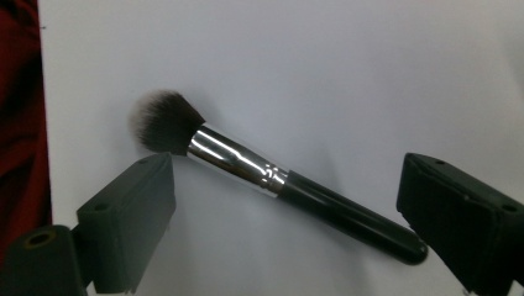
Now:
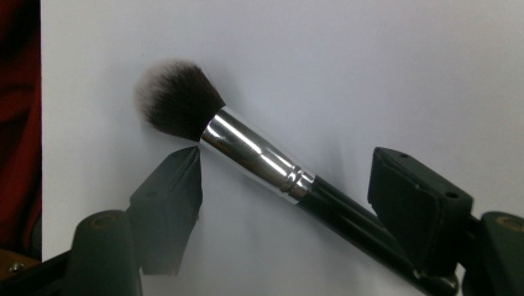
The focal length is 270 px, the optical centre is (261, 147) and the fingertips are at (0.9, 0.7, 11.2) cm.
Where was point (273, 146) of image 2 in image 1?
[251, 150]
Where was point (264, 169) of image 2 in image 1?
[244, 171]
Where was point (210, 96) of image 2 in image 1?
[192, 116]
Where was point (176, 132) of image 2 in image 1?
[166, 149]
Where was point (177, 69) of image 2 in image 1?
[161, 97]
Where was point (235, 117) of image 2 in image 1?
[215, 130]
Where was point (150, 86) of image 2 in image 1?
[140, 113]
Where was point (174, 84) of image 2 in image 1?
[161, 109]
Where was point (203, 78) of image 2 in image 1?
[184, 102]
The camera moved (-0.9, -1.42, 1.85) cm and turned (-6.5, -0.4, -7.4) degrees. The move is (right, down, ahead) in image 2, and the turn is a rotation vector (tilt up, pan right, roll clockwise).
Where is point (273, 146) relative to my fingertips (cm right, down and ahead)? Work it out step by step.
Match in image 1: (251, 150)
Lens distortion: small
With the camera's turn undone = (251, 150) rotated by (6.5, 0.4, 7.4) degrees = (255, 118)
Parallax in y = 118 - 146 = -28 px
Pixels from centre = 118 - 147 = -29 px
Depth = (focal length * move down - pixels from centre * move ahead) / parallax = (270 * (-1.42) - (-29) * 1.85) / (-28) = (-383.4 - (-53.65)) / (-28) = -329.75 / (-28) = 11.8 cm
Right of the camera = (x - centre x) * depth / focal length = (273 - 261) * 11.8 / 270 = 0.5 cm
Down from the camera = (y - centre y) * depth / focal length = (146 - 147) * 11.8 / 270 = 0.0 cm
Offset = (right, down, depth) - fingertips = (0.5, 0.0, 11.8) - (0.9, 0.7, 11.2) = (-0.4, -0.7, 0.6) cm
Between the fingers? maybe
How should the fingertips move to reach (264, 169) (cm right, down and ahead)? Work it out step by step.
Match in image 1: (244, 171)
Lens distortion: small
With the camera's turn undone = (244, 171) rotated by (6.5, 0.4, 7.4) degrees = (245, 138)
Parallax in y = 138 - 169 = -31 px
Pixels from centre = 138 - 147 = -9 px
Depth = (focal length * move down - pixels from centre * move ahead) / parallax = (270 * (-1.42) - (-9) * 1.85) / (-31) = (-383.4 - (-16.65)) / (-31) = -366.75 / (-31) = 11.8 cm
Right of the camera = (x - centre x) * depth / focal length = (264 - 261) * 11.8 / 270 = 0.1 cm
Down from the camera = (y - centre y) * depth / focal length = (169 - 147) * 11.8 / 270 = 1.0 cm
Offset = (right, down, depth) - fingertips = (0.1, 1.0, 11.8) - (0.9, 0.7, 11.2) = (-0.8, 0.3, 0.6) cm
Between the fingers? yes
